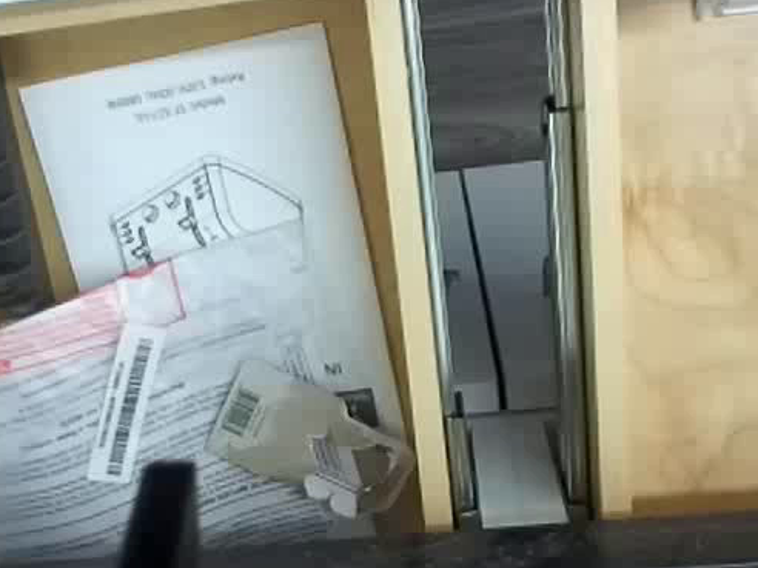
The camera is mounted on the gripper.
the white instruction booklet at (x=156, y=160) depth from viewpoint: 48.4 cm
